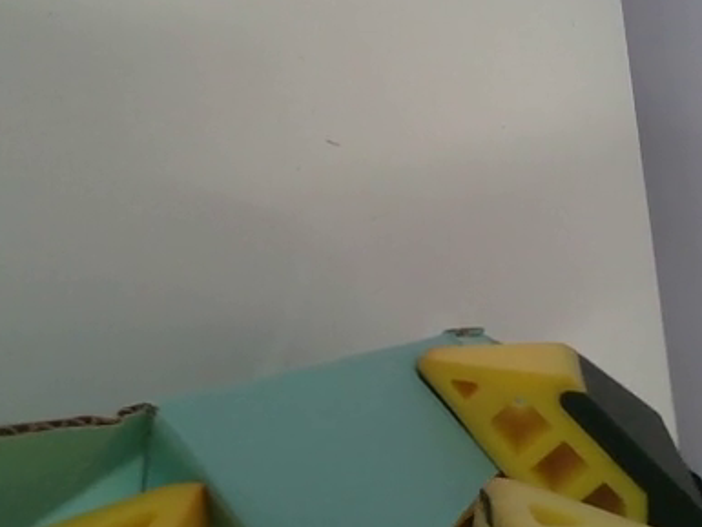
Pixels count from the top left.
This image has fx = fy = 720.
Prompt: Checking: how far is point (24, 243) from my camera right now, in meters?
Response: 0.202 meters

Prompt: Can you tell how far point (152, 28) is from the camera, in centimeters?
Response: 23.8 centimeters

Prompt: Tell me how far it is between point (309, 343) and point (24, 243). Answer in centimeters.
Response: 12.3 centimeters

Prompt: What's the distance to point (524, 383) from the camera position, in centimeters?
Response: 17.8 centimeters

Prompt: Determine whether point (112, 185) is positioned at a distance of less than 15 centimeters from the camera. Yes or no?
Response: no

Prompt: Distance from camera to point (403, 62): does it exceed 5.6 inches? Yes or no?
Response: yes

